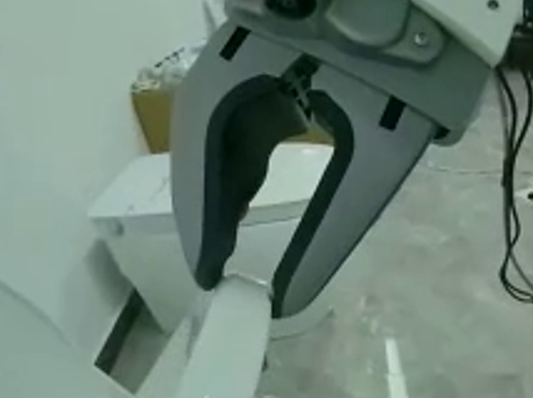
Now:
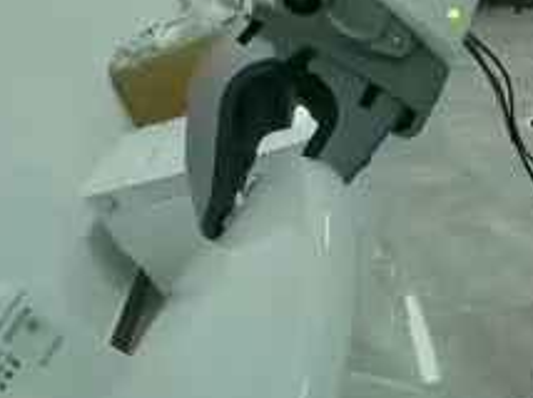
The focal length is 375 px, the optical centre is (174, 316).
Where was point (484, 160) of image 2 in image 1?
[478, 226]
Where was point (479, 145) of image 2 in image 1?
[473, 212]
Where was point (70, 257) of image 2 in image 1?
[71, 273]
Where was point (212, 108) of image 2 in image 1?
moved
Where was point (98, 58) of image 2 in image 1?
[122, 78]
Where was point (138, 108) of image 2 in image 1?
[153, 132]
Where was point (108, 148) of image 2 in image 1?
[120, 169]
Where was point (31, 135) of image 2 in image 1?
[48, 150]
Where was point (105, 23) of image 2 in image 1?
[134, 42]
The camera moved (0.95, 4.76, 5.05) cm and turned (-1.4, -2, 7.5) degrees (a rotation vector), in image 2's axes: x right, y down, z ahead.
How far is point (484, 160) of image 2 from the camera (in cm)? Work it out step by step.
In image 1: (478, 226)
Lens distortion: too large to triangulate
Depth by eye ≈ 108.1 cm
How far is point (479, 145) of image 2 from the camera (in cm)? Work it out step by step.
In image 1: (473, 212)
Lens distortion: too large to triangulate
Depth by eye ≈ 113.7 cm
